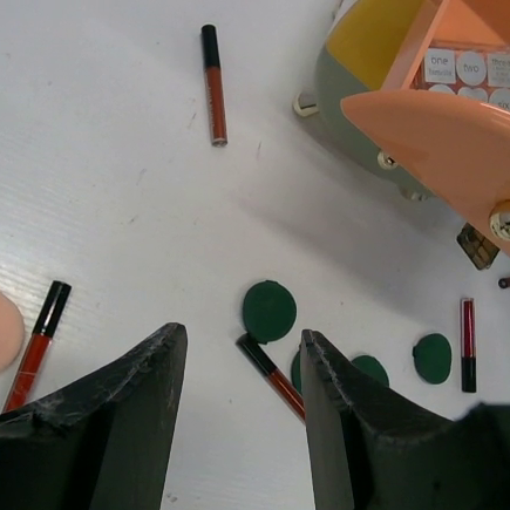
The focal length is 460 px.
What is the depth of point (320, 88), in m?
0.367
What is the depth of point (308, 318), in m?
0.419
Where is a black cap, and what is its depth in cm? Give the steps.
Location: (210, 53)
Endpoints: (207, 25), (212, 65)
Size in the image = sqrt((212 - 207)^2 + (65 - 25)^2) = 40 px
True size ≈ 3.6 cm
Depth = focal length * true size / size in the image = 460 * 3.6 / 40 = 41.4 cm
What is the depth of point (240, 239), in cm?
39.5
